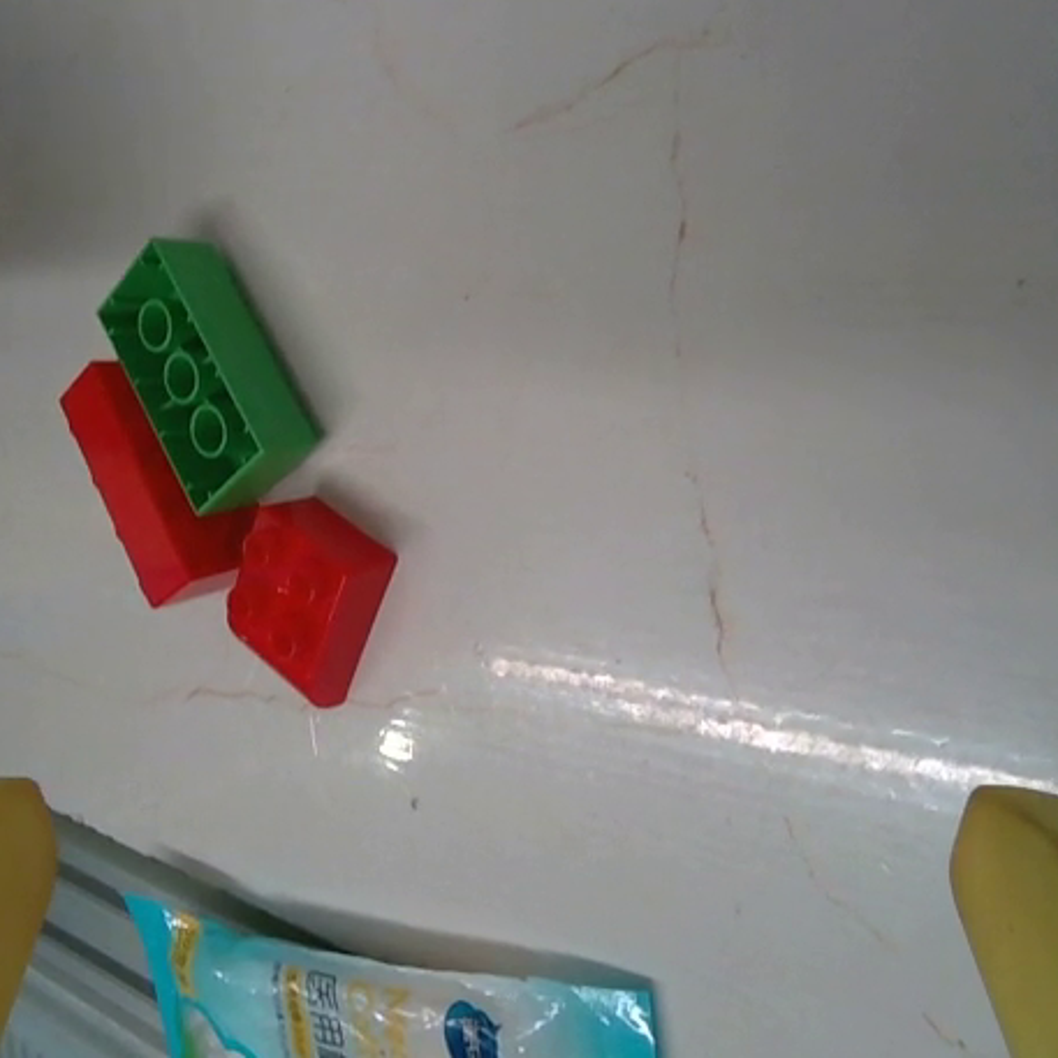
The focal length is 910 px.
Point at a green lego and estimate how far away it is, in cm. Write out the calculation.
Location: (195, 350)
Edges: (146, 250), (265, 489)
Apparent size = √((265 - 146)² + (489 - 250)²) = 267 px
Physical size ≈ 6.7 cm
Distance = focal length · physical size / apparent size = 910 · 6.7 / 267 = 22.8 cm
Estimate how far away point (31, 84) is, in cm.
28.0
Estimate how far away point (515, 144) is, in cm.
19.2
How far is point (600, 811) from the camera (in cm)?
20.4
